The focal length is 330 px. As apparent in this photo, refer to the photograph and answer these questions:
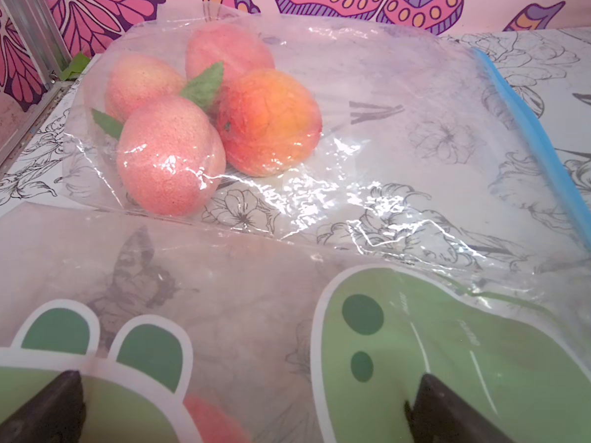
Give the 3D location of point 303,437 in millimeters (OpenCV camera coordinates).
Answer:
(2, 88, 153)

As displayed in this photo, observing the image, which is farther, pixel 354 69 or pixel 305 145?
pixel 354 69

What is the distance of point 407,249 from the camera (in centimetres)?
21.4

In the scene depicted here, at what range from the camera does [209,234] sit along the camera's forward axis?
0.215 metres

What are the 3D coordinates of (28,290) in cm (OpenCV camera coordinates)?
(-16.4, 4.0, 18.6)

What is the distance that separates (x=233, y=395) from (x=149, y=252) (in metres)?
0.098

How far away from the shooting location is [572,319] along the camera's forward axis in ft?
0.631

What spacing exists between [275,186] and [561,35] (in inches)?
14.02

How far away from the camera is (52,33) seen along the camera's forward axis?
1.222ft

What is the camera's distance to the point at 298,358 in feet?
0.566

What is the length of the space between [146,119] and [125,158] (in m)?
0.025

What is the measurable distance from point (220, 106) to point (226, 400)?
0.158m

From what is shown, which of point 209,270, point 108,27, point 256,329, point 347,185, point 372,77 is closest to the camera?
point 256,329

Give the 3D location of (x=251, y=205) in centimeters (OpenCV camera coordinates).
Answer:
(-3.2, -1.1, 23.1)

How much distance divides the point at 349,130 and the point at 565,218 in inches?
5.83

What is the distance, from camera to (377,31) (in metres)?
0.400

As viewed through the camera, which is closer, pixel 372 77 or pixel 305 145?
pixel 305 145

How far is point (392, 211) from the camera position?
0.759 ft

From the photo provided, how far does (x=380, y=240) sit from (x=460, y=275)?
0.046 metres

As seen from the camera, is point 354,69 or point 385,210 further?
point 354,69

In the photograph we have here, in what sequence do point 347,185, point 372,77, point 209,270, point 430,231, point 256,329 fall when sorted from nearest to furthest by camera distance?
point 256,329
point 209,270
point 430,231
point 347,185
point 372,77

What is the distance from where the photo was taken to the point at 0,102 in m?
0.330

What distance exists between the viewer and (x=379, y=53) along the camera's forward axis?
362 mm
